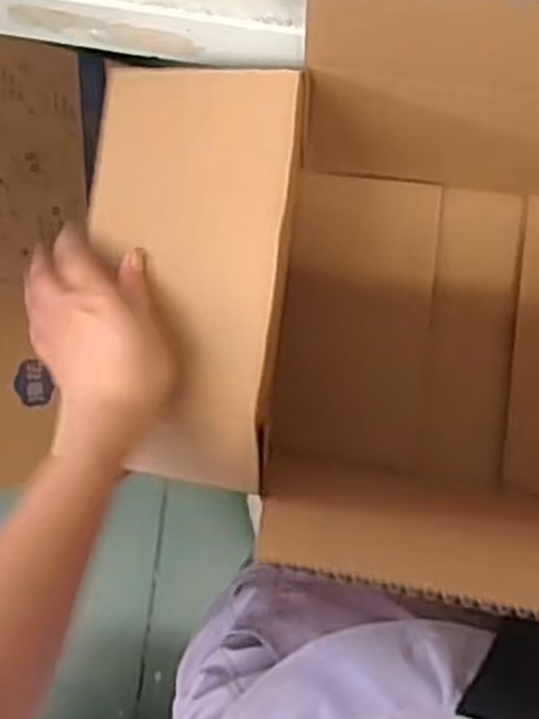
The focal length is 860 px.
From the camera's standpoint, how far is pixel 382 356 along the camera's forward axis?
0.78 meters

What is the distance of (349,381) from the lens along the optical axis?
2.579 feet

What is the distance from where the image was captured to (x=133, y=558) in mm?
1307

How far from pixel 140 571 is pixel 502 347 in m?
0.74

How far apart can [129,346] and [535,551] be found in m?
0.46

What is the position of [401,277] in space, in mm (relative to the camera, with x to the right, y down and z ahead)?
(119, -76, 778)

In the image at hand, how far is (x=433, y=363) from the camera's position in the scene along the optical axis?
78.1 centimetres

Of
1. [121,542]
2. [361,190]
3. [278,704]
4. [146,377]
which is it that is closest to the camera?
[278,704]

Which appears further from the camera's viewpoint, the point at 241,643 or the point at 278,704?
the point at 241,643

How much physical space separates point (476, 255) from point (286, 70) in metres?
0.33

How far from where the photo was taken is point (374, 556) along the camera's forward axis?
0.79 meters

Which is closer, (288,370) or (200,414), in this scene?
(200,414)

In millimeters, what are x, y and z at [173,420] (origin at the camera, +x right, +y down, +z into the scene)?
(-58, 35, 518)

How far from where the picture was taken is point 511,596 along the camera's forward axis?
0.78 meters

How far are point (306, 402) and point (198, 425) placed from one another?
27.8cm

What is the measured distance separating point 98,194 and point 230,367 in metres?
0.15

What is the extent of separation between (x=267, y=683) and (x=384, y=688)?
6.3cm

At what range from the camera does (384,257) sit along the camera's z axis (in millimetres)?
778

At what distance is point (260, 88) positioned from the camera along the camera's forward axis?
52.0 centimetres

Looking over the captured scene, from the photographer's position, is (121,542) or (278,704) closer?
(278,704)

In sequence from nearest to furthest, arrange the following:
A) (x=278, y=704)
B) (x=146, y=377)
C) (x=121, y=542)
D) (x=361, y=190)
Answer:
(x=278, y=704) < (x=146, y=377) < (x=361, y=190) < (x=121, y=542)

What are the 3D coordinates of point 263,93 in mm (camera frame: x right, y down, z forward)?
(-3, -166, 519)

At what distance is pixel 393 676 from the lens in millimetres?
429
